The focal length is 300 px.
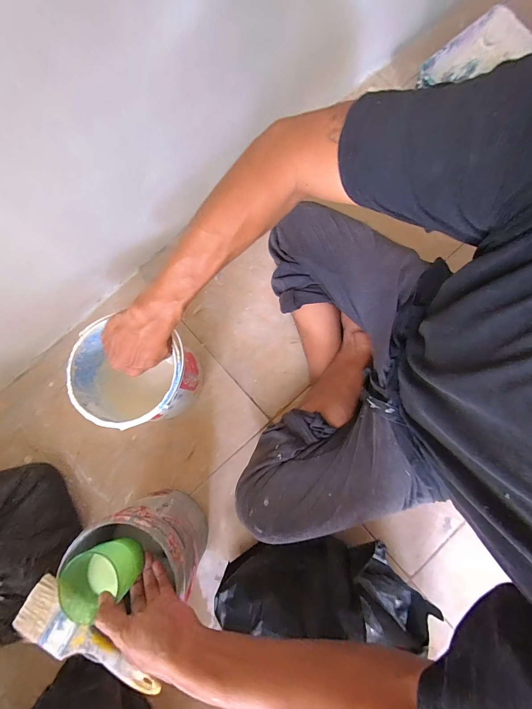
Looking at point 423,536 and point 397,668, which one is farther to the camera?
point 423,536

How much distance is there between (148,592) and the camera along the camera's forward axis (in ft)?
1.377

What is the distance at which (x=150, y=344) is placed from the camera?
0.375 m

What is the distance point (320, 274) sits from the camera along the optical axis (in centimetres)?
56.4

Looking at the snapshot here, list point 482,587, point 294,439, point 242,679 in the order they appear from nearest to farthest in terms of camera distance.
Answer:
1. point 242,679
2. point 294,439
3. point 482,587

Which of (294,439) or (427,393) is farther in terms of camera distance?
(294,439)

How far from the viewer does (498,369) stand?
250 millimetres

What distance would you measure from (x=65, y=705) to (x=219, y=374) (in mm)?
575

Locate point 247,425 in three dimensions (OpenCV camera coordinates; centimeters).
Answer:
(-3.9, 14.8, 63.8)

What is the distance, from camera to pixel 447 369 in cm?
33.8

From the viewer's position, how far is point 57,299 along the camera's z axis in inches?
24.33

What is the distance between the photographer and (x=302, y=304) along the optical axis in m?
0.574

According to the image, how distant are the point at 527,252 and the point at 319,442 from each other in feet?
1.186

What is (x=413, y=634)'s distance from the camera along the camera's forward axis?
49.2cm

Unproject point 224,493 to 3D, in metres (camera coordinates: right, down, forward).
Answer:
(-0.083, 0.280, 0.614)

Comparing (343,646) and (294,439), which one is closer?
(343,646)

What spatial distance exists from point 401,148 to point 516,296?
14.3cm

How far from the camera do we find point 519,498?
25.0 cm

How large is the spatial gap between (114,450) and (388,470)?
20.80 inches

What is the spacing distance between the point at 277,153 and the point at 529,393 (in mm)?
290

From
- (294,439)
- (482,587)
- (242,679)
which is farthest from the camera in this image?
(482,587)

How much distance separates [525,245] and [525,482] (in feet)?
0.597

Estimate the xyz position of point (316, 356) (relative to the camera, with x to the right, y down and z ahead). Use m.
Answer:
(0.100, 0.003, 0.608)
